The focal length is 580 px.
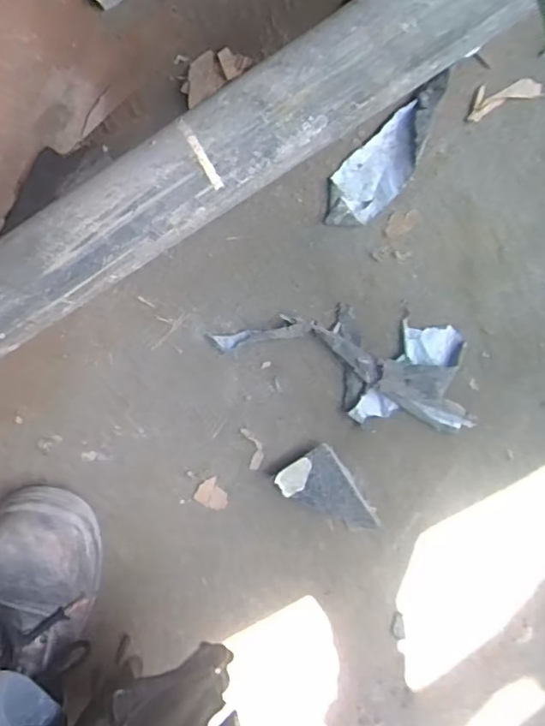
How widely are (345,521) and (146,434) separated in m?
0.195

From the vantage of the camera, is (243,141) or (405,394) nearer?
(243,141)

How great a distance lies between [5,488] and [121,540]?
0.377 ft

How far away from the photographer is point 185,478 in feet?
1.722

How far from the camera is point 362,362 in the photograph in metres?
0.498

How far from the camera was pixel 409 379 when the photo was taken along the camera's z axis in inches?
19.45

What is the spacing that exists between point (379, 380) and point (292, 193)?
0.174 meters

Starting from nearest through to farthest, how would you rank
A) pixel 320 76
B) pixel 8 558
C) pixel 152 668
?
1. pixel 320 76
2. pixel 8 558
3. pixel 152 668

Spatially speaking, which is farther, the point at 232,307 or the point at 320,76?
the point at 232,307

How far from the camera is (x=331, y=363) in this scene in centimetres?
51.2

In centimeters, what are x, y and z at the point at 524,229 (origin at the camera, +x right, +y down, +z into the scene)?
(21.5, -11.4, 49.3)

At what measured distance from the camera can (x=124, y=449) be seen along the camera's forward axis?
1.710 ft

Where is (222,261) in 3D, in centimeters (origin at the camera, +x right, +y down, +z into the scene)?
(-4.3, -8.6, 49.1)

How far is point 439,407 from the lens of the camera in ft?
1.658

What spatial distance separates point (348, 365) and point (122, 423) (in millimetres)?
207

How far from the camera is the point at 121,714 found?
37.9 centimetres

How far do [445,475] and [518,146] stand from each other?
287 mm

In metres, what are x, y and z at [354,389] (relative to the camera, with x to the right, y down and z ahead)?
(0.072, 0.024, 0.507)

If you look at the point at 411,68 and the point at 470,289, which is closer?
the point at 411,68

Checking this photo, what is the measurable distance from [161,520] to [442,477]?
0.258 meters

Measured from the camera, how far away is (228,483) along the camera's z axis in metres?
0.523

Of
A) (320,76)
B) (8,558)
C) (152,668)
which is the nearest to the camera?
(320,76)

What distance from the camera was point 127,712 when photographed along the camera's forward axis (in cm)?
38.0
